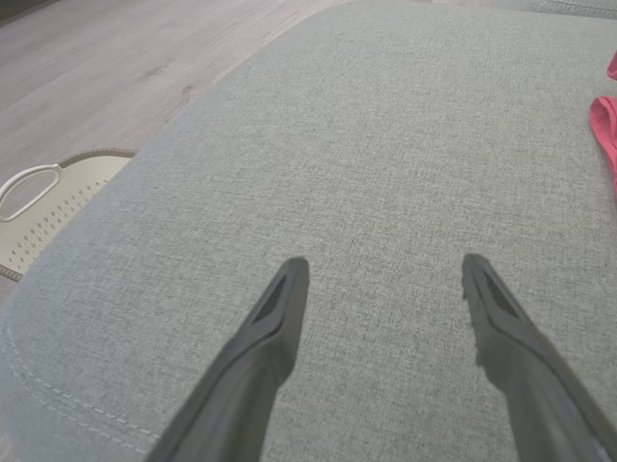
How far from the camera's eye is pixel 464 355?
0.143 metres

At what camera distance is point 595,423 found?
0.051 m

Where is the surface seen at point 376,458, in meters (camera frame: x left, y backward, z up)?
(-0.023, -0.132, -0.080)

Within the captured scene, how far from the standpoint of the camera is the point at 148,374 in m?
0.172

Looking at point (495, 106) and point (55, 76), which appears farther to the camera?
point (55, 76)

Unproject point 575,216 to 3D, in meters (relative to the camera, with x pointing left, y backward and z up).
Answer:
(-0.127, -0.166, 0.007)

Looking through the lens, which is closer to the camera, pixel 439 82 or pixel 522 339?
pixel 522 339

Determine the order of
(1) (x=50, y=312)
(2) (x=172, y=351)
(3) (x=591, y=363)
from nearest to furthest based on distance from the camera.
1. (3) (x=591, y=363)
2. (2) (x=172, y=351)
3. (1) (x=50, y=312)

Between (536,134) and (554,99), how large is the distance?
0.043 m

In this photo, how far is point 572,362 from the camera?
0.131 m

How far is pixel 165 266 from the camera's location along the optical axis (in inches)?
7.91

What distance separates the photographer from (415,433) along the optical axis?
133 millimetres

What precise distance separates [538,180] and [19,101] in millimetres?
1370

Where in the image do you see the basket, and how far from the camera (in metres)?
(25, 184), 0.624 metres

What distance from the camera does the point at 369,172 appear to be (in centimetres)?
21.1

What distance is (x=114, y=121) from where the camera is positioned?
41.31 inches

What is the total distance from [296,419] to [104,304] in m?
0.109

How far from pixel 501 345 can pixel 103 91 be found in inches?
51.53
